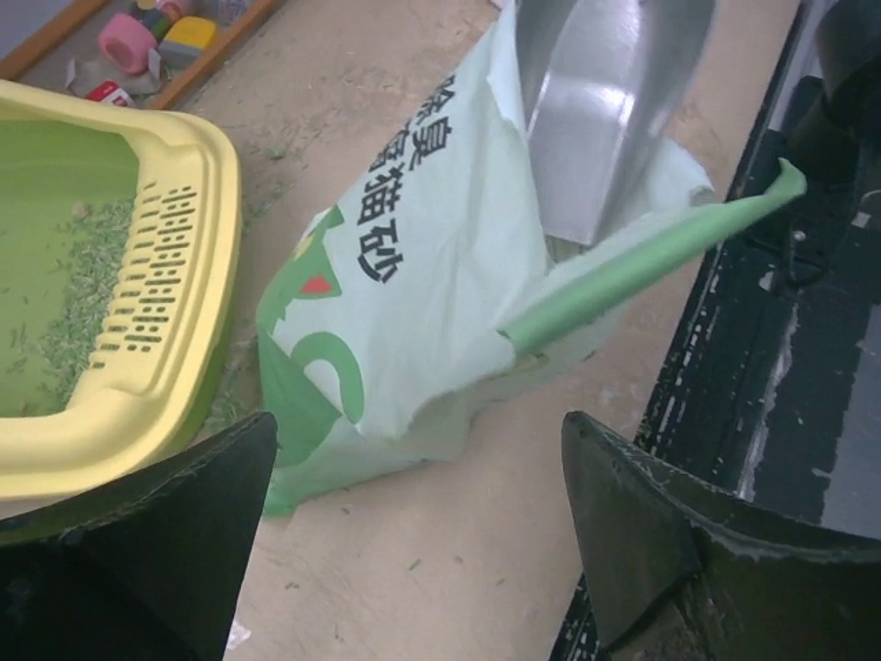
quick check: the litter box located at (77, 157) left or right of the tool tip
Left for the litter box located at (77, 157).
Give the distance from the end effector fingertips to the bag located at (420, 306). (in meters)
The bag located at (420, 306) is 0.068 meters away.
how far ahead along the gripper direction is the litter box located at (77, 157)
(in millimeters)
Still 316 millimeters.
